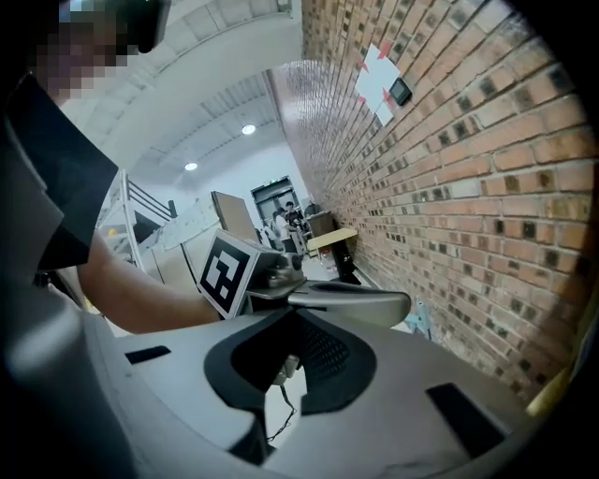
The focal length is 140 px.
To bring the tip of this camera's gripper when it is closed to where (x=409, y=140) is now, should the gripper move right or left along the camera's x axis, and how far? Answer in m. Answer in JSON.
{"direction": "right", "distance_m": 0.493}

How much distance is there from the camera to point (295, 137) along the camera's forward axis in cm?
319.1

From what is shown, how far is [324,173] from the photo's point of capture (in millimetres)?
2067

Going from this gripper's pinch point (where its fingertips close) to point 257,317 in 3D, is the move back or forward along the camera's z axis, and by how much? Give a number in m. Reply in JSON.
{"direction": "back", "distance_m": 0.020}

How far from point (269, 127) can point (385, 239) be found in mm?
7060

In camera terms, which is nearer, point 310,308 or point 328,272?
point 310,308

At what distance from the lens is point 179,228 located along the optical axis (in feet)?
5.875

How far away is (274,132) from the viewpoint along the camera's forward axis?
553.9 centimetres

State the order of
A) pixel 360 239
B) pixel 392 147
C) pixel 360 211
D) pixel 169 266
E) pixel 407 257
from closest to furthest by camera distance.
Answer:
pixel 392 147, pixel 407 257, pixel 360 211, pixel 360 239, pixel 169 266

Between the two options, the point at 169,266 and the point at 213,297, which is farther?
the point at 169,266

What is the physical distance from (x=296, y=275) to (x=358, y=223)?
149.2 cm

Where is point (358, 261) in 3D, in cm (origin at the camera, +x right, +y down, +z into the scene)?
(91.2, 34.0, 189.5)

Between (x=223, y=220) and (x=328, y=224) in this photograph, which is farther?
(x=328, y=224)

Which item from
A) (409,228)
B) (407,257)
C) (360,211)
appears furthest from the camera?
(360,211)

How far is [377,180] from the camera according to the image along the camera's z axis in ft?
2.654

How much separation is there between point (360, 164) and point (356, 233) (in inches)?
32.98

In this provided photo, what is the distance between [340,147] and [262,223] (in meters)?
5.474

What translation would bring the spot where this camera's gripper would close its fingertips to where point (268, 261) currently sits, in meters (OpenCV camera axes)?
(-0.016, -0.033, 0.010)

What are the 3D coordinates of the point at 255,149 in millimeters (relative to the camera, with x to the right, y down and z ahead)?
(-1804, -4011, 5647)

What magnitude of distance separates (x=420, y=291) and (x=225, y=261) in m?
1.052

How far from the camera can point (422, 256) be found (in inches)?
23.89

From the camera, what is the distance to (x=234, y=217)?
6.388ft

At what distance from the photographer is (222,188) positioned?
5.851 meters

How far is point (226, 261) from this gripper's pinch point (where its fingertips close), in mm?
60

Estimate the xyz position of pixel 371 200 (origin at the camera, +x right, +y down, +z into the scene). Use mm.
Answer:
(596, -291, 1007)

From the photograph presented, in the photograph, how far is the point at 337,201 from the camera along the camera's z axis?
199.7 centimetres

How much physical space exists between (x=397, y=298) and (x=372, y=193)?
1.050 metres
